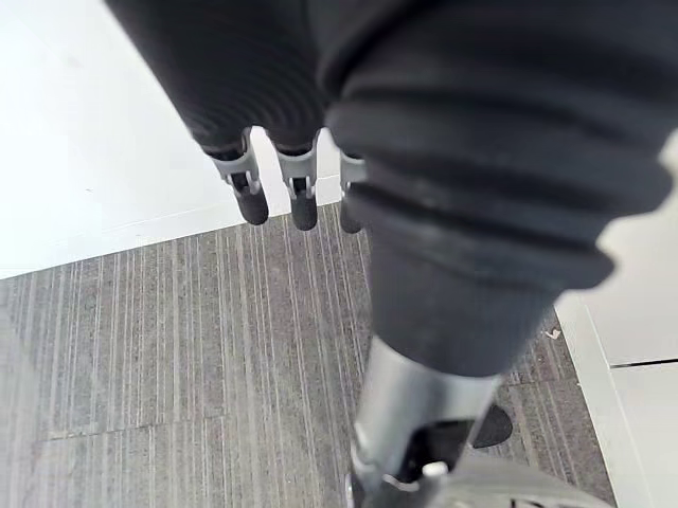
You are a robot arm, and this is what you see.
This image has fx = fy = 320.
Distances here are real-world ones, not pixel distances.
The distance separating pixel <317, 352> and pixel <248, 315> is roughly 0.173 meters.
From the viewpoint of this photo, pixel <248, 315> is 0.697 meters away.
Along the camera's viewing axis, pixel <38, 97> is 0.403 meters out.
